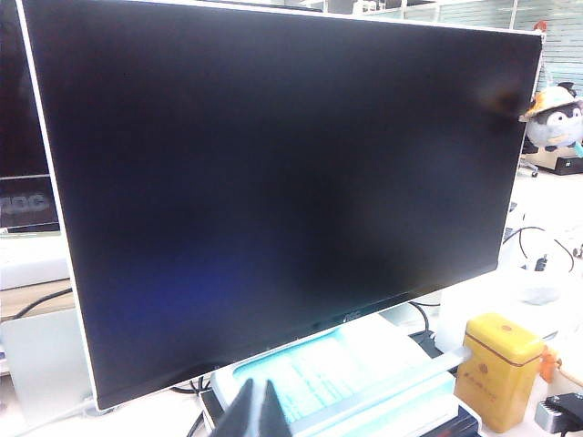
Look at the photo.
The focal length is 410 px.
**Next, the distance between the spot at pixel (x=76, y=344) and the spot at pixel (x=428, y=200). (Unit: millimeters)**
Approx. 483mm

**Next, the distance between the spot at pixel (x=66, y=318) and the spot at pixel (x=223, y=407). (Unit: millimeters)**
Approx. 234mm

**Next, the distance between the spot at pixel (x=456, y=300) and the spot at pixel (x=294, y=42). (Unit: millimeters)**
Approx. 470mm

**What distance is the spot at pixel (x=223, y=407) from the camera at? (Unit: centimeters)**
Approx. 47.6cm

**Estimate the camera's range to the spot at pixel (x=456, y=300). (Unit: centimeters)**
Approx. 63.5cm

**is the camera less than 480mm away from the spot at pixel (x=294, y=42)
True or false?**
True

